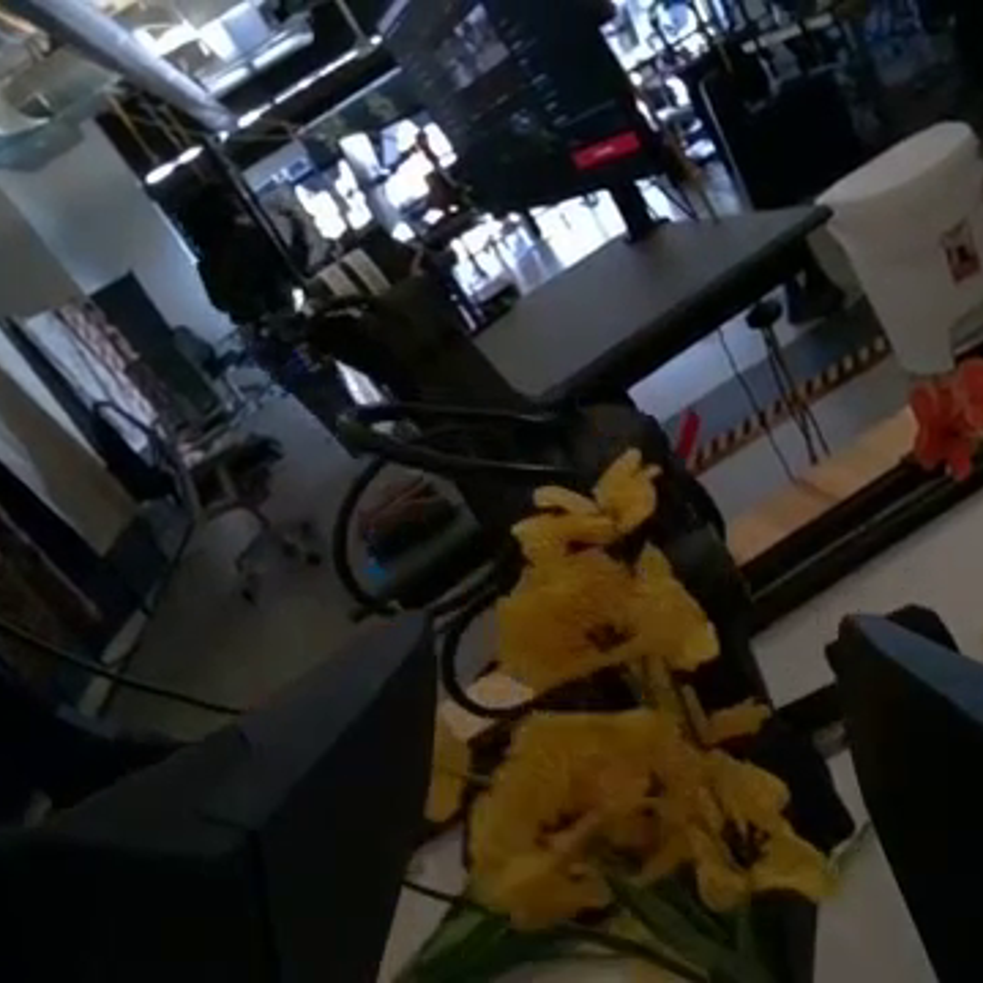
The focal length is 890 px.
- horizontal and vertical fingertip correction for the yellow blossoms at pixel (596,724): Left 0.2 in, down 1.7 in.
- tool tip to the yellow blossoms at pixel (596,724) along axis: 1.7 in.
